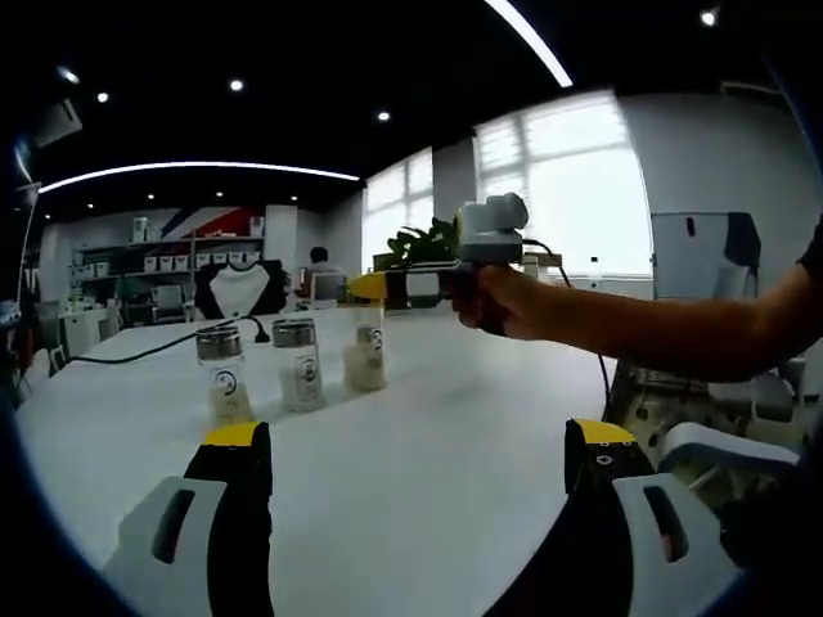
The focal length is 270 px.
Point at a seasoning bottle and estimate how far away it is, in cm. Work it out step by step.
Location: (364, 356)
Opposite edges: (343, 349), (383, 347)
Size in the image = √((383 - 343)² + (349 - 347)²) = 40 px
Actual size ≈ 4.5 cm
Distance = focal length · actual size / size in the image = 270 · 4.5 / 40 = 30.4 cm
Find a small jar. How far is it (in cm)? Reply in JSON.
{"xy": [292, 334], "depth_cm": 22.9}
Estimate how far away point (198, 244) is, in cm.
345.4
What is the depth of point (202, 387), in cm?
25.2
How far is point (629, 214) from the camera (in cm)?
161.1
